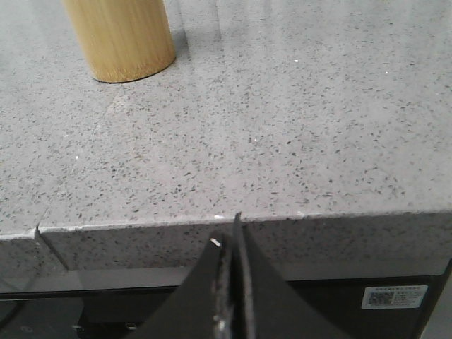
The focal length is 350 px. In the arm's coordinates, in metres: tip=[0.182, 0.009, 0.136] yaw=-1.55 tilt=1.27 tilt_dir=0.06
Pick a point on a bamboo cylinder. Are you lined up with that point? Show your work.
Bamboo cylinder: at (123, 34)
Spot straight below the gripper: (243, 303)
Offset right in the image ≈ -0.081 m
Offset up in the image ≈ 0.210 m
Image right, in the arm's axes = (cos(yaw), sin(yaw)) = (cos(-1.55), sin(-1.55)) = (0.021, -1.000)
Image up, in the arm's axes = (-sin(yaw), cos(yaw)) = (1.000, 0.021)
Move = offset right × image right + offset up × image up = -0.081 × (0.021, -1.000) + 0.210 × (1.000, 0.021) = (0.208, 0.085) m
Target = tip + move = (0.182, 0.009) + (0.208, 0.085) = (0.390, 0.094) m
Length of the move = √(0.208² + 0.085²) = 0.225 m
Lined up (within 0.02 m)? 0.225 ≥ 0.02, so no
